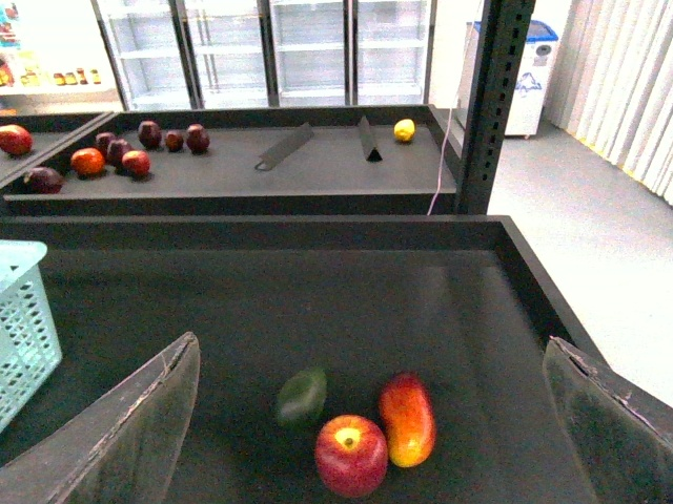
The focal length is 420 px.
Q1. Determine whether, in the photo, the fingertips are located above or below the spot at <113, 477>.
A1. Above.

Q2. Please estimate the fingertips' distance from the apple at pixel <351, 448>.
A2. Approx. 38.7 centimeters.

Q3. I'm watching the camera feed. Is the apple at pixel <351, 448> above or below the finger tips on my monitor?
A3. Below.

